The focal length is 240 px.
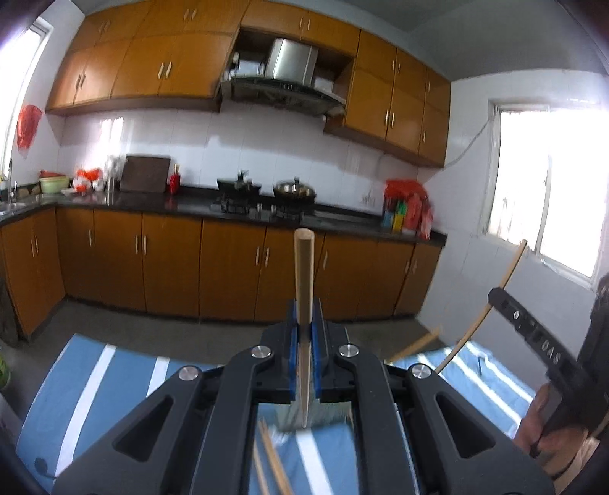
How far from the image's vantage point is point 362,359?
7.2 centimetres

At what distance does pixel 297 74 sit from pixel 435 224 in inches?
68.68

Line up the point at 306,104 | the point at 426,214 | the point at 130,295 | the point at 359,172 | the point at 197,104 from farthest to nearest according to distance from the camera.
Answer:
the point at 359,172
the point at 426,214
the point at 306,104
the point at 197,104
the point at 130,295

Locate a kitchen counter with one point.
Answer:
(189, 205)

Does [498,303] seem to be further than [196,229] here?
No

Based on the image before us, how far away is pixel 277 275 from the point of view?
4.792 ft

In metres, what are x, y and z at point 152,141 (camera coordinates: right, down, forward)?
(-1.205, -0.843, 1.430)

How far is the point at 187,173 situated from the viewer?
5.252 feet

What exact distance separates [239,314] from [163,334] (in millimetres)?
533

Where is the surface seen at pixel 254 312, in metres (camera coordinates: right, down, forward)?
(-0.336, 0.431, 1.499)

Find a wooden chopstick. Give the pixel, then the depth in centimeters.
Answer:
[303, 282], 8.8 centimeters

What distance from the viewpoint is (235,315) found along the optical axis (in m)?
1.468

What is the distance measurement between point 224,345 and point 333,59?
223.9cm

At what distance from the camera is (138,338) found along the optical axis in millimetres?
1078

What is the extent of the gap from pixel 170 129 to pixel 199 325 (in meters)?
1.490

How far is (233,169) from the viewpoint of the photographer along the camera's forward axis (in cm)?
170.3

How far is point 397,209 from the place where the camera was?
2070 millimetres

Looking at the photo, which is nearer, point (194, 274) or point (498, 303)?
point (498, 303)

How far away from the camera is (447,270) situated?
177.7 centimetres
